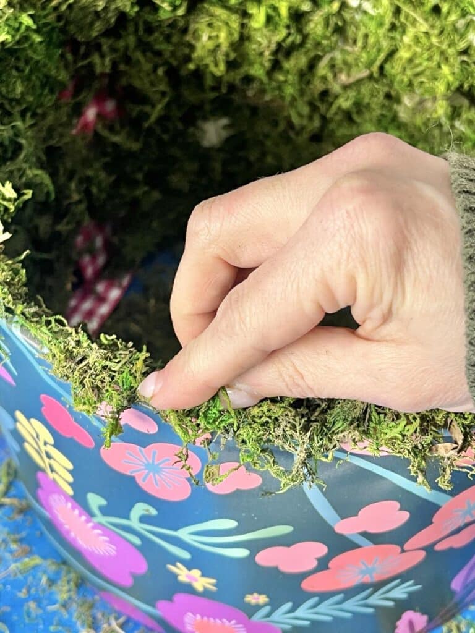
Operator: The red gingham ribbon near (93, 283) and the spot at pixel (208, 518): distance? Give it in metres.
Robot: about 0.205 m
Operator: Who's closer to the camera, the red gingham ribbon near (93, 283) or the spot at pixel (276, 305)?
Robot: the spot at pixel (276, 305)
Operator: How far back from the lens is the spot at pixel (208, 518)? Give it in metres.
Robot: about 0.362 m
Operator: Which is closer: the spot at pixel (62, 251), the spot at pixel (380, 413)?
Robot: the spot at pixel (380, 413)
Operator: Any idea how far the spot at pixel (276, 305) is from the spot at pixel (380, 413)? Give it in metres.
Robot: about 0.050 m
